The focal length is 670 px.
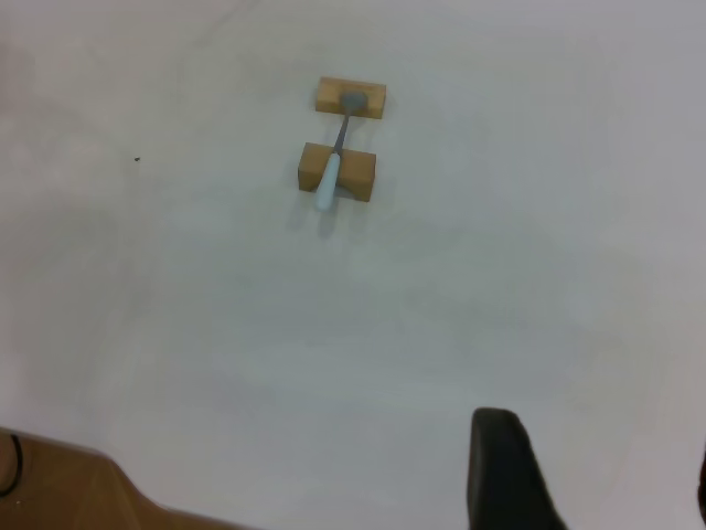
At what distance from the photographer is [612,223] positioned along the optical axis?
0.559 m

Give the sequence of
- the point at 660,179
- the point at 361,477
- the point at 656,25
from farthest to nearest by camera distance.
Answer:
the point at 656,25 > the point at 660,179 > the point at 361,477

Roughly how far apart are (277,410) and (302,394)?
0.068ft

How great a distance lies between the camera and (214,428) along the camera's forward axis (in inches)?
18.29

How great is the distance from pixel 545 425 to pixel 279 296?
21.5 cm

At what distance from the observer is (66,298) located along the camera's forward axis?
1.669 feet

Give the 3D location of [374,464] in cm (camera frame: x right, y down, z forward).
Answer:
(1.9, 13.1, 45.7)

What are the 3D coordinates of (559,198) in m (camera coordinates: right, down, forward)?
(0.180, -0.061, 0.570)

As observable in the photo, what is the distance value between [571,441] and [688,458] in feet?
0.263

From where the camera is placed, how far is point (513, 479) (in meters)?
0.098

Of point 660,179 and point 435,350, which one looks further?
point 660,179

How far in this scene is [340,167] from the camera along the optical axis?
0.546 m

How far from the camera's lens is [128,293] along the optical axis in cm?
51.2

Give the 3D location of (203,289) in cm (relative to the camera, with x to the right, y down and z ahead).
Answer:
(-11.0, 1.5, 51.6)

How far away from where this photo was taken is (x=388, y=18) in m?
0.668

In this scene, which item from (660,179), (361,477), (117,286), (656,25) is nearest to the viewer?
(361,477)

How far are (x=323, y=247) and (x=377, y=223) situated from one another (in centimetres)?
5.0

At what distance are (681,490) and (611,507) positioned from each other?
0.051 meters

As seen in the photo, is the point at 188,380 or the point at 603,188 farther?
the point at 603,188

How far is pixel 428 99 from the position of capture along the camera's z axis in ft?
2.028

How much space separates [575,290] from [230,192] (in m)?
0.289

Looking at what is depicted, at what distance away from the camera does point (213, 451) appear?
0.457m
